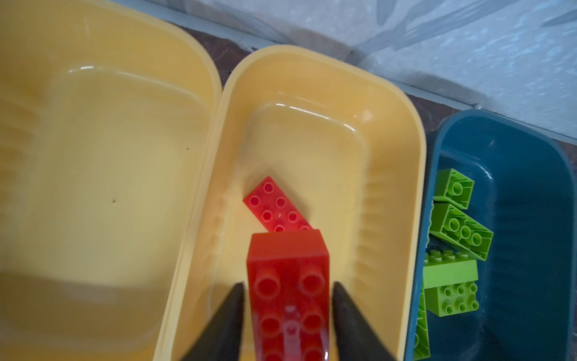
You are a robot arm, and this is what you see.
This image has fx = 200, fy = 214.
### The red lego at (287, 260) stays put; if you carried the glossy studded lime brick at (453, 226) there, would you move it right or left across the image?
left

### To be at the glossy studded lime brick at (453, 226), must the red lego at (287, 260) go farther from the camera or closer to it?
farther

